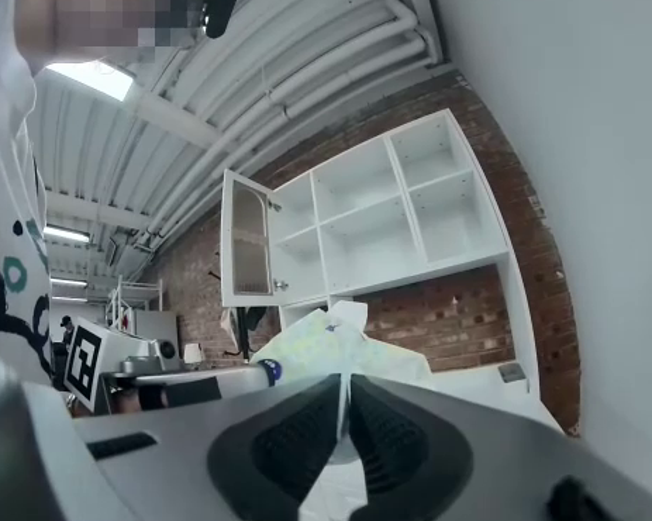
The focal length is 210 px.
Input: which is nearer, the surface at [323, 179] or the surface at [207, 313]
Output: the surface at [323, 179]
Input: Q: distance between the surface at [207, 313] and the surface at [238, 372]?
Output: 87.4in
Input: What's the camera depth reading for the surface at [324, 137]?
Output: 59.8in
